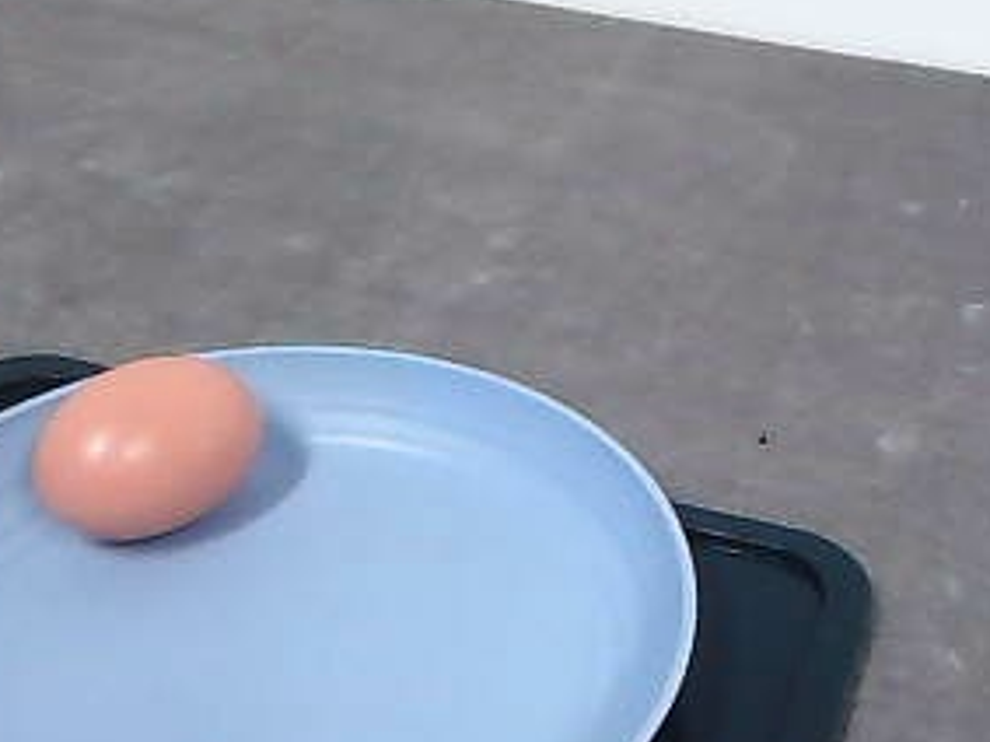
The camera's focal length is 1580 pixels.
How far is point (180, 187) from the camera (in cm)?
56.9
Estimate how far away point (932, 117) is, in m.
0.662
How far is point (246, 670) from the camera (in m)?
0.375
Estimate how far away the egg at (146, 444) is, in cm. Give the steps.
True size ~ 4.4 cm
Edges: (127, 364), (168, 530)
Size in pixels = sqrt((168 - 127)**2 + (530 - 364)**2) = 171 px
Distance = focal length * true size / size in pixels = 1580 * 4.4 / 171 = 40.7 cm
